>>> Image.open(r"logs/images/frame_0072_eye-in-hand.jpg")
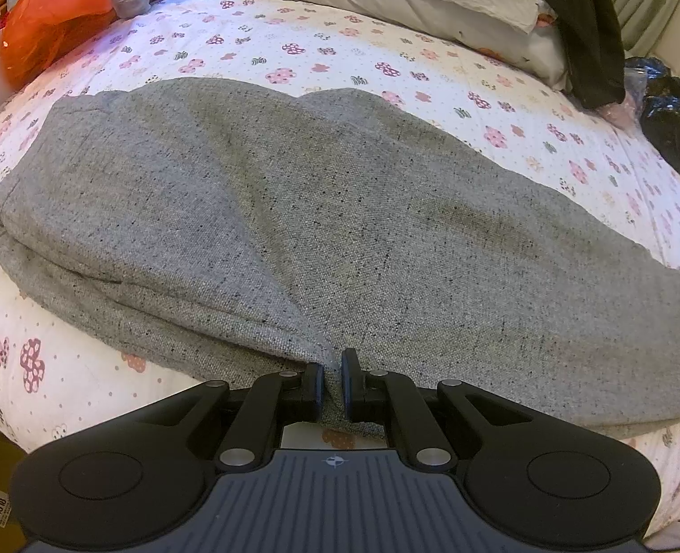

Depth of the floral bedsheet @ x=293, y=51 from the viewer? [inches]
Looks like 12.7 inches.
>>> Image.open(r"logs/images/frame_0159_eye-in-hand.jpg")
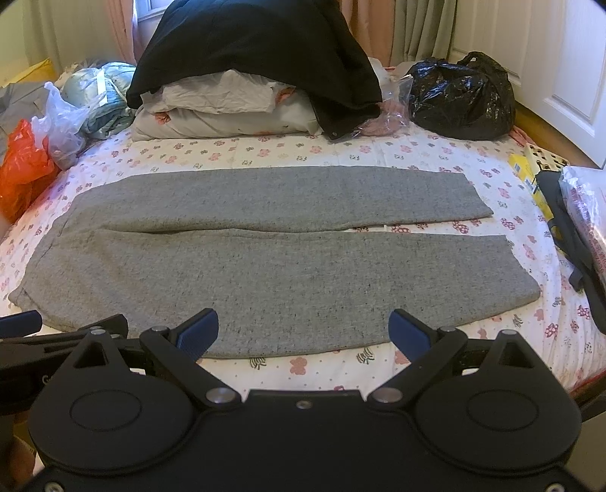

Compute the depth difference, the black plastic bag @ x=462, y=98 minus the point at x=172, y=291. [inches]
by 9.7 inches
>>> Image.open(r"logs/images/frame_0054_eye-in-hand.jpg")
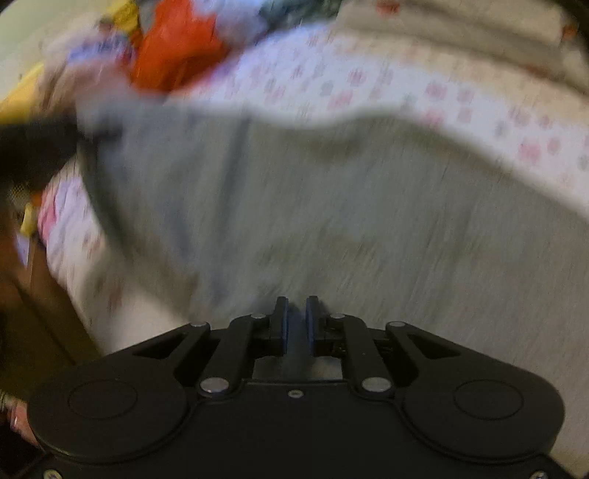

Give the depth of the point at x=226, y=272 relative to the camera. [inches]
Somewhere near 7.0 inches.
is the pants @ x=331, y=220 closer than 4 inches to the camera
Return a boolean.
false
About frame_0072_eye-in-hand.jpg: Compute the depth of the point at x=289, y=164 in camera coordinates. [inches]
Estimated at 7.2 inches.
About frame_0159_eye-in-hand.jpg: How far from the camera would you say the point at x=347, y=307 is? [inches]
Depth: 12.4 inches.
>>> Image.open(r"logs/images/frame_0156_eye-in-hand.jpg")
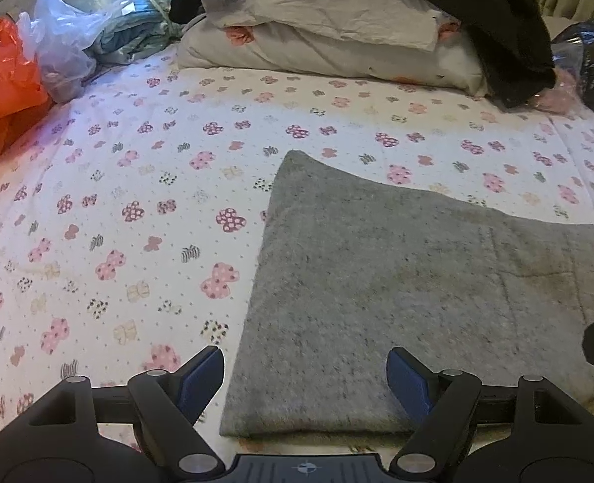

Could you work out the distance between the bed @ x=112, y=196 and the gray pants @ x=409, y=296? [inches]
Estimated: 13.3 inches.
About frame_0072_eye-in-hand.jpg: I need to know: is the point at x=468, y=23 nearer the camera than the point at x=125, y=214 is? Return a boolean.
false
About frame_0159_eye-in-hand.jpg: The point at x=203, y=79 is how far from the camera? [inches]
Somewhere near 21.5 inches.
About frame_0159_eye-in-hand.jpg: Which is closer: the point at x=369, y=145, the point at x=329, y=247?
Closer: the point at x=329, y=247
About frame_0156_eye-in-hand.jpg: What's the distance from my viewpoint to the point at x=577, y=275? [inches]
Around 8.6 inches.
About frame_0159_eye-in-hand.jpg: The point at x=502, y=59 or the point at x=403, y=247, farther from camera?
Probably the point at x=502, y=59.
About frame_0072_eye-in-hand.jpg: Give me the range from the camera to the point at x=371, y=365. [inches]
It's 5.7 inches away.
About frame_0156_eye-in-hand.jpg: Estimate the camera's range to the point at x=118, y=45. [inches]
Close to 27.5 inches.
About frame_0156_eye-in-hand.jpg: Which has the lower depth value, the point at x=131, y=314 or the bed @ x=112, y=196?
Looks like the point at x=131, y=314.
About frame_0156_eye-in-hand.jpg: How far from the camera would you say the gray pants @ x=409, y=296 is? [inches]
The depth is 8.8 inches.
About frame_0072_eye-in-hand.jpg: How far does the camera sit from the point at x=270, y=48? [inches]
12.6 inches or so.
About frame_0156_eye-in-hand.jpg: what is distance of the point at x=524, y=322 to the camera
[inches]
Approximately 8.0 inches.
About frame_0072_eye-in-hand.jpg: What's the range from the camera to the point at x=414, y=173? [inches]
That's 7.8 inches.
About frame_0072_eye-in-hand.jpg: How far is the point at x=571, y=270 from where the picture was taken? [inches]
7.8 inches from the camera.
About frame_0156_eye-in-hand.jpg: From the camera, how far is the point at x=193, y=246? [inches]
Approximately 12.7 inches.
